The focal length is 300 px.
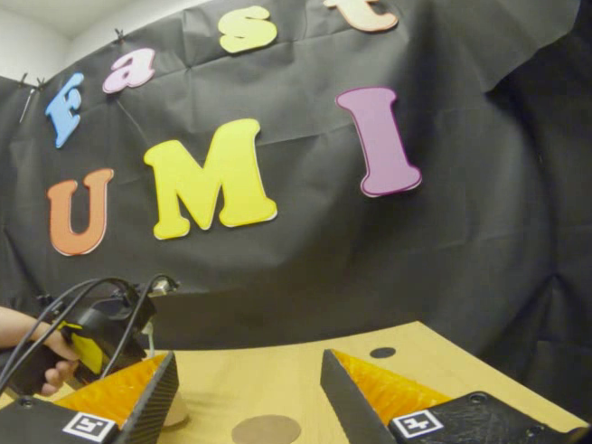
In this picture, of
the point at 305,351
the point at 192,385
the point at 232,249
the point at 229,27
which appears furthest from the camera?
the point at 229,27

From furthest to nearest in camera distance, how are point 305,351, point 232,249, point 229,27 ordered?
point 229,27
point 232,249
point 305,351

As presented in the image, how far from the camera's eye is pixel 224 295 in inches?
26.31

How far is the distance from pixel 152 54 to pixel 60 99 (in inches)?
21.74

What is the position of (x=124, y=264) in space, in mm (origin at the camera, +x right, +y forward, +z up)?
(-475, 697, -136)

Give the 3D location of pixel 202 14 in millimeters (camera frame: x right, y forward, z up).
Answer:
(-322, 822, 942)

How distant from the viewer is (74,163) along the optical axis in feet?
2.65

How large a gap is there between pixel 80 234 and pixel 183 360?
0.56 m

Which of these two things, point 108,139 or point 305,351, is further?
point 108,139

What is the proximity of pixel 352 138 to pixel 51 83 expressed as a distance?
153.3cm

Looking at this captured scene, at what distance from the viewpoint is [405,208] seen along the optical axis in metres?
0.63

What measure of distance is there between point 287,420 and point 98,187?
0.89m

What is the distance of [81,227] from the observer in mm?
746

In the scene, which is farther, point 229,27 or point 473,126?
point 229,27

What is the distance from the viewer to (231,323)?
669mm

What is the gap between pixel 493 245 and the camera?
0.56m

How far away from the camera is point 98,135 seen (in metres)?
0.81

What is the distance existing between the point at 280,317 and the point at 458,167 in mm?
591

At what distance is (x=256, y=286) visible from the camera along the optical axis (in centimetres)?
66.5

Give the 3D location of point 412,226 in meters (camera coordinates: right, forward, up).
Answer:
(0.267, 0.622, -0.011)

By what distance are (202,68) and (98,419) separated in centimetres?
101.3

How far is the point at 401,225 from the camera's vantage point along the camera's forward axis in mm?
627

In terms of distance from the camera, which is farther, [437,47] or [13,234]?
[13,234]
